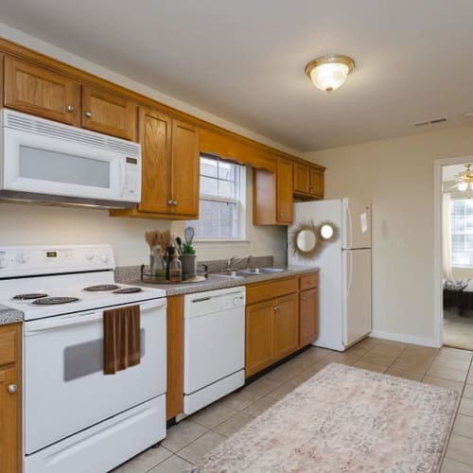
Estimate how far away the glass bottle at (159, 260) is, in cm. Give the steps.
Edge pixels: (158, 245), (157, 280)
Physical size ≈ 26.1 cm
Size in pixels = √((158 − 157)² + (280 − 245)²) = 35 px
Focal length ≈ 350 px
Distance = focal length × physical size ÷ size in pixels = 350 × 26.1 ÷ 35 = 261.0 cm
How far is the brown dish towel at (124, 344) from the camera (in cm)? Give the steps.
Edge pixels: (121, 306), (120, 371)
Physical size ≈ 34.7 cm
Size in pixels = √((121 − 120)² + (371 − 306)²) = 65 px
Distance = focal length × physical size ÷ size in pixels = 350 × 34.7 ÷ 65 = 186.8 cm
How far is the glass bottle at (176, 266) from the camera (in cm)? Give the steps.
Edge pixels: (175, 251), (175, 282)
Physical size ≈ 23.1 cm
Size in pixels = 282 − 251 = 31 px
Distance = focal length × physical size ÷ size in pixels = 350 × 23.1 ÷ 31 = 260.8 cm
